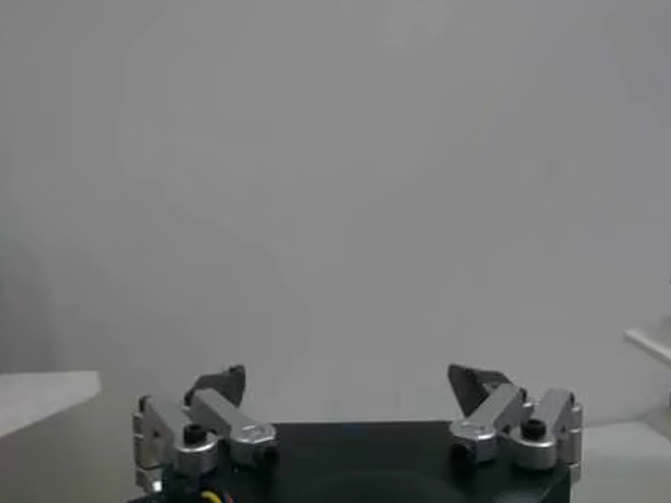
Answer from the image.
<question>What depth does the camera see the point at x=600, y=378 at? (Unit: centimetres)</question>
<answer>That's 65.1 cm.</answer>
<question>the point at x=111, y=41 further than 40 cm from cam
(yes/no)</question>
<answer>Yes</answer>
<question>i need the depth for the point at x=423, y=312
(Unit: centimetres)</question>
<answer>Looks like 66.3 cm.</answer>
